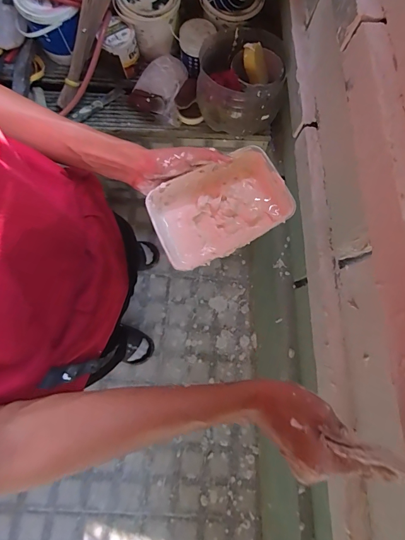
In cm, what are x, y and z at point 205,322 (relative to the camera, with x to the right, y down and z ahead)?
(2.3, 17.5, 145.8)

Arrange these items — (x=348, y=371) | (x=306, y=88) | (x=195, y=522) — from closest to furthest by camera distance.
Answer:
(x=348, y=371) < (x=306, y=88) < (x=195, y=522)

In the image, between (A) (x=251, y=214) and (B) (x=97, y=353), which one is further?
(B) (x=97, y=353)

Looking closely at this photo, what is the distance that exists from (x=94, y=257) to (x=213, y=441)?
113.2cm

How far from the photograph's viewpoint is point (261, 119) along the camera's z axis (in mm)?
885

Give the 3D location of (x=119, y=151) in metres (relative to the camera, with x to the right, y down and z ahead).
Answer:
(-0.102, -0.155, 0.425)

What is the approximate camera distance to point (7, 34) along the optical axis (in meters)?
0.940

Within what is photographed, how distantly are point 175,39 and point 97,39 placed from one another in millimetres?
218

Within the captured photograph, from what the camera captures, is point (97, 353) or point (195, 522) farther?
point (195, 522)

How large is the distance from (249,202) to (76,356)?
0.286 metres

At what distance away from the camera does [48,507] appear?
4.476 ft

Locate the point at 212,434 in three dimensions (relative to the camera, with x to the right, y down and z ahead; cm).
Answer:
(4.6, 55.6, 139.5)

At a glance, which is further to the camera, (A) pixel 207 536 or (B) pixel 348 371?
(A) pixel 207 536

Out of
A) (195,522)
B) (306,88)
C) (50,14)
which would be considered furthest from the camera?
(195,522)

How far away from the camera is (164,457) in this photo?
137.4cm

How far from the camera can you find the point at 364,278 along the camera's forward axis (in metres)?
0.584

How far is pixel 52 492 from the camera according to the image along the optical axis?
1.364 meters

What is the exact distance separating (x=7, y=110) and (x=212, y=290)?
1.149m

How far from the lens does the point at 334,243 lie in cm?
68.1

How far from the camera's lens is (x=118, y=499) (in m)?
1.368

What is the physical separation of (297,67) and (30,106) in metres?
0.646

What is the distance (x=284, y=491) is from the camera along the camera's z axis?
4.268 feet

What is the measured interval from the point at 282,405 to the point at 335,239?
0.393 metres
